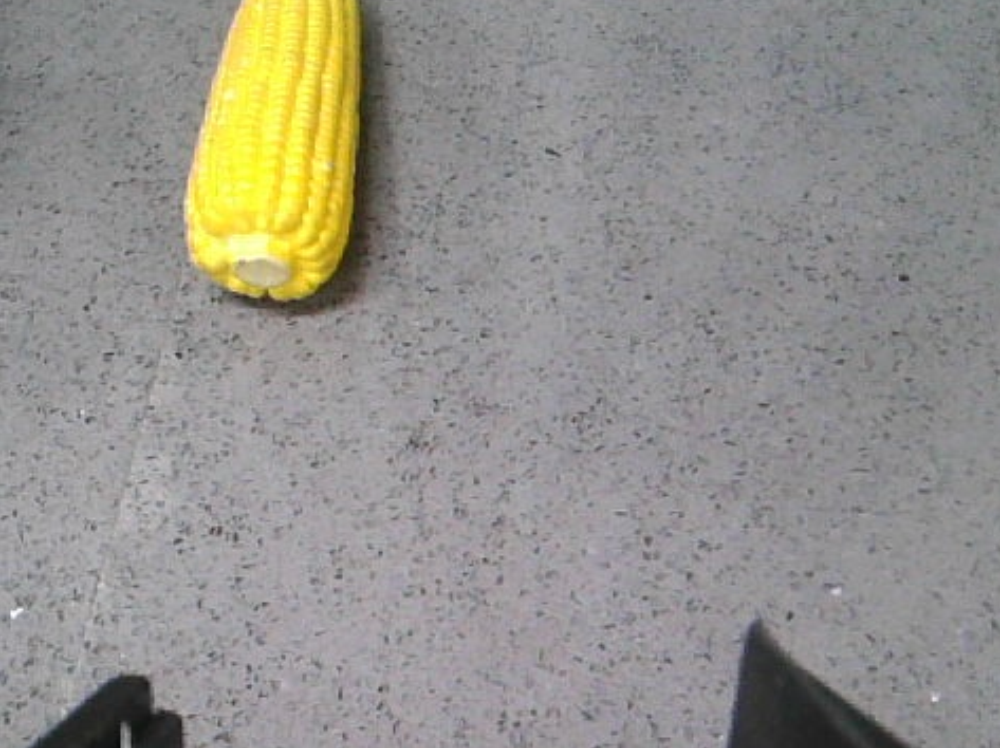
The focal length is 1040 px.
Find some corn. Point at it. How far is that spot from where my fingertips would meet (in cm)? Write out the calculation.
Where the fingertips would meet: pixel (455, 744), depth ≈ 11.7 cm
Corn: pixel (273, 167), depth ≈ 31.2 cm
Ahead = object depth − fingertip depth = 31.2 − 11.7 = 19.5 cm
Right of the fingertips ≈ -4.9 cm
Down from the fingertips ≈ -11.9 cm
Total distance = √(ahead² + right² + down²) = √(19.5² + (-4.9)² + (-11.9)²) = 23.4 cm
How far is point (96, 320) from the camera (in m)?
0.340
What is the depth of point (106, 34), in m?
0.422
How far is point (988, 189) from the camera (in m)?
0.363
